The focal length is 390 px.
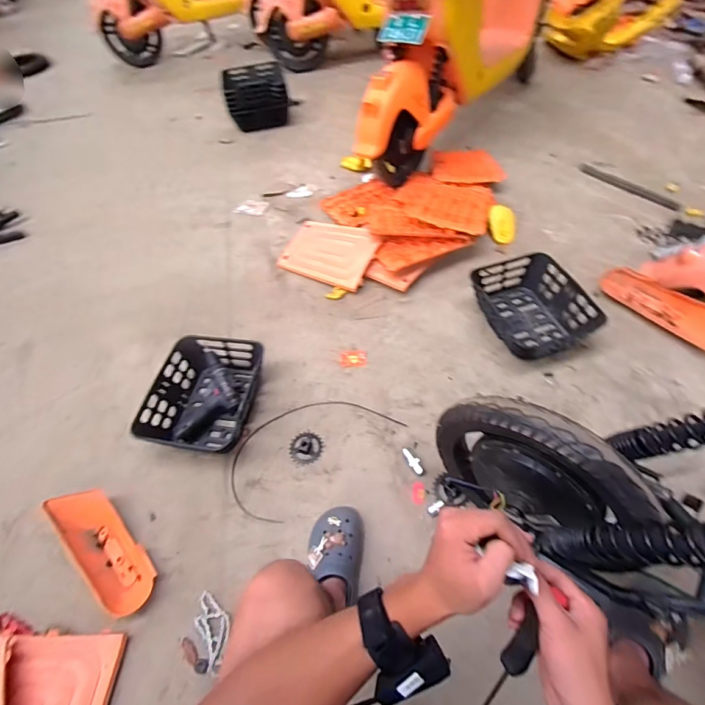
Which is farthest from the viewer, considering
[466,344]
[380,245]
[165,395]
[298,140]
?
[298,140]

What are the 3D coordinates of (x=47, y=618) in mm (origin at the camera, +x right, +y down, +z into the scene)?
(-660, 574, 849)

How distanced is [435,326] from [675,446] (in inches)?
27.31

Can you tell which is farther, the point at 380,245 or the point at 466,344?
the point at 380,245

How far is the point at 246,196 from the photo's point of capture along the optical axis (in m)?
1.779

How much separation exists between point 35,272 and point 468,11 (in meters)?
1.815

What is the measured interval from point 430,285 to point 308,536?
0.827 metres

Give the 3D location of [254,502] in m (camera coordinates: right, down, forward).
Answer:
(-0.235, 0.360, 0.944)

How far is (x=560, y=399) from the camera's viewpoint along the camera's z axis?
1.029 m

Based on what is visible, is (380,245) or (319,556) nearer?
(319,556)

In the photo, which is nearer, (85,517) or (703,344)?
(85,517)

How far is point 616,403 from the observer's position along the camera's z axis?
41.06 inches

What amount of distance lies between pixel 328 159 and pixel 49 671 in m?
1.952

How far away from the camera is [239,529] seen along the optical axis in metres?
0.911

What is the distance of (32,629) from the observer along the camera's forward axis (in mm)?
839

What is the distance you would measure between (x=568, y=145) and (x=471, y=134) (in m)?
0.431

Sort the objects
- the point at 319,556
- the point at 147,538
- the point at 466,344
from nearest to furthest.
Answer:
the point at 319,556 < the point at 147,538 < the point at 466,344

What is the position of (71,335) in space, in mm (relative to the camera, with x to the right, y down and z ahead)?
(-974, -60, 1359)

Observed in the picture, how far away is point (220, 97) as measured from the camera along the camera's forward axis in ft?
7.194

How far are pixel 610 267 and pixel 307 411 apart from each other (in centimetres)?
103.2

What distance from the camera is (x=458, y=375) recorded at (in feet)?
3.651

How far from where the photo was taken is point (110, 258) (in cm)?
150.7

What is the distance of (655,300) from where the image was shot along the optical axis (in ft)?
3.821
